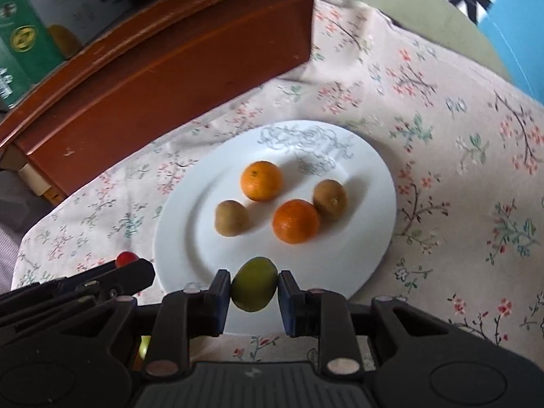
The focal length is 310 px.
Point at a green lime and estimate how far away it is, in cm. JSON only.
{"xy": [255, 282], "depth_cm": 13.7}
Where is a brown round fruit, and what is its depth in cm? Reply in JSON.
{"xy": [330, 198], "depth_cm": 21.0}
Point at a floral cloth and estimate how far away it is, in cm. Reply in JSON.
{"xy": [487, 251], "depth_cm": 16.0}
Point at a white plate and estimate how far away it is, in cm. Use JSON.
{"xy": [310, 151], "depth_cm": 27.4}
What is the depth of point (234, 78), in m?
0.349
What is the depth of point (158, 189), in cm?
33.9
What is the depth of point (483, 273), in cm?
15.4
